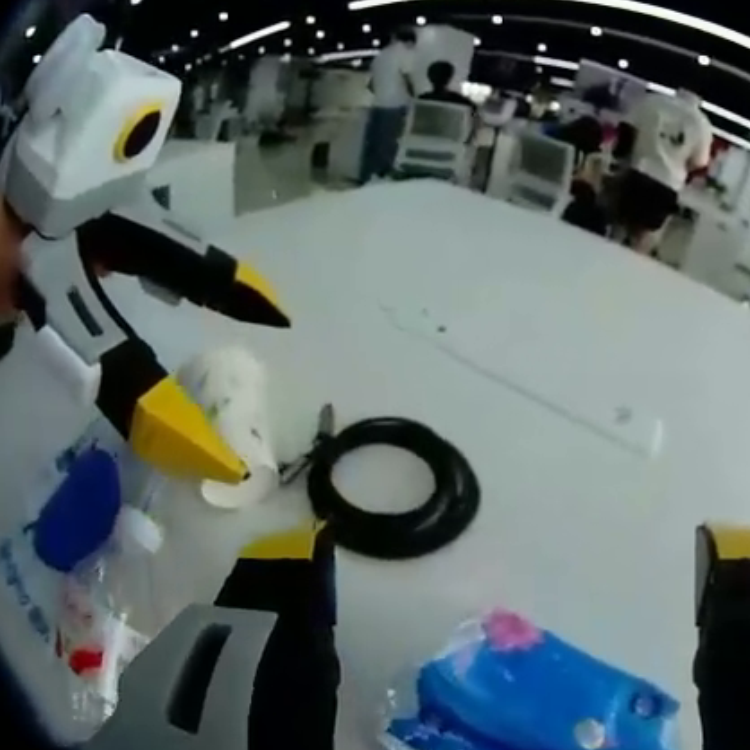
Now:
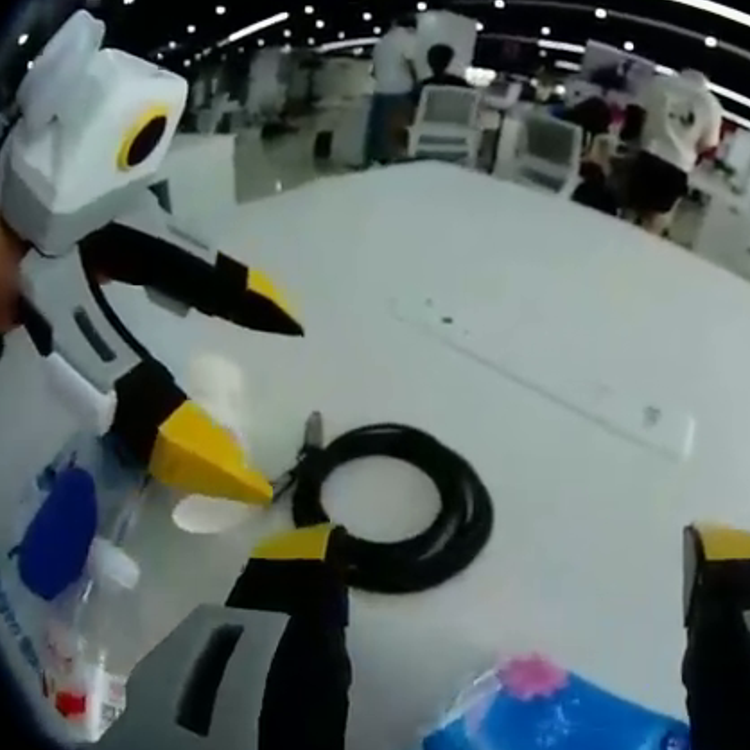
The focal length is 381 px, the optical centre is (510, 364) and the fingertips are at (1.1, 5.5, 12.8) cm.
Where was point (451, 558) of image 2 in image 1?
[442, 530]
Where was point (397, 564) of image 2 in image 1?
[396, 533]
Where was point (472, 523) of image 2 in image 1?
[461, 502]
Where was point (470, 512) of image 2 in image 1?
[460, 493]
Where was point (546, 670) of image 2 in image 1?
[524, 626]
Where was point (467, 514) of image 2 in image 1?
[456, 495]
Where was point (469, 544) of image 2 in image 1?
[458, 519]
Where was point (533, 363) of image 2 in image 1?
[519, 369]
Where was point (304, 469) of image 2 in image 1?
[318, 453]
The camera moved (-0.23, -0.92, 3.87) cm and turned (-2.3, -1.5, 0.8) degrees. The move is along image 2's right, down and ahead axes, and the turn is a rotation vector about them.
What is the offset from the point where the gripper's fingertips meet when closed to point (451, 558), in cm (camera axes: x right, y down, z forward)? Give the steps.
Same point in image 1: (442, 530)
Lens distortion: too large to triangulate
Estimated depth ~ 17.7 cm
Right of the camera ~ -3.1 cm
Down from the camera ~ 10.1 cm
Offset = (right, down, depth) - fingertips = (-3.1, 10.1, 17.7) - (1.1, 5.5, 12.8) = (-4.2, 4.6, 4.9) cm
Between the fingers? no
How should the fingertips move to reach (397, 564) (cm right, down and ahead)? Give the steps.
Same point in image 1: (396, 533)
Lens distortion: too large to triangulate
Estimated depth ~ 16.6 cm
Right of the camera ~ -5.7 cm
Down from the camera ~ 10.0 cm
Offset = (right, down, depth) - fingertips = (-5.7, 10.0, 16.6) - (1.1, 5.5, 12.8) = (-6.8, 4.5, 3.8) cm
Between the fingers? no
